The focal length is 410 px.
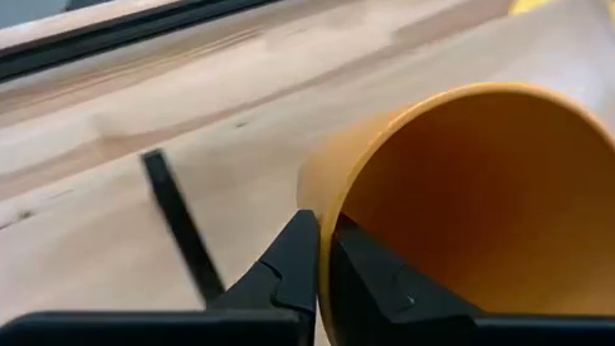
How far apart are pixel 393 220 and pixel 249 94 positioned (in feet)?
0.86

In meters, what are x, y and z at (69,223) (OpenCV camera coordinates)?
(-0.201, 0.043, 0.335)

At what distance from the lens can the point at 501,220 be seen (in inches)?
5.87

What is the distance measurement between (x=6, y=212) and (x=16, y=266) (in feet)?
0.15

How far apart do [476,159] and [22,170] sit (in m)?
0.35

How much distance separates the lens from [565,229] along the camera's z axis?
0.436 ft

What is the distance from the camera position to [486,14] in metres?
0.51

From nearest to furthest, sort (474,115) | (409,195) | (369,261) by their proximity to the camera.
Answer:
(369,261), (474,115), (409,195)

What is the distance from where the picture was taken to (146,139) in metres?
0.36

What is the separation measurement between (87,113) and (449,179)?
0.32 meters

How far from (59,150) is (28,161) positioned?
26mm

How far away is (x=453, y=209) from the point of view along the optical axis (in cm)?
16.2

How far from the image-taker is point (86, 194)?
1.122ft

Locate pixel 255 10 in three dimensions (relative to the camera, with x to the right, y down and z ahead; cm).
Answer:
(-5.3, -16.7, 41.1)

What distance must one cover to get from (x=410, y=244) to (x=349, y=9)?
345mm

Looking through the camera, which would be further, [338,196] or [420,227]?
[420,227]

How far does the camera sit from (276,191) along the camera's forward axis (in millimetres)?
396

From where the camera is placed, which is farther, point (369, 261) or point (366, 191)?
point (366, 191)

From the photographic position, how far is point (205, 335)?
3.4 cm

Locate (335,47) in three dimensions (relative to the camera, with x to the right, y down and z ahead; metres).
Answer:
(0.029, -0.135, 0.435)

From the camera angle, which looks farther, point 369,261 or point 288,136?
point 288,136

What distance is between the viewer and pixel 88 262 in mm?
337

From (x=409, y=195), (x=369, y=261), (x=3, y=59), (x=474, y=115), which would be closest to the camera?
(x=369, y=261)
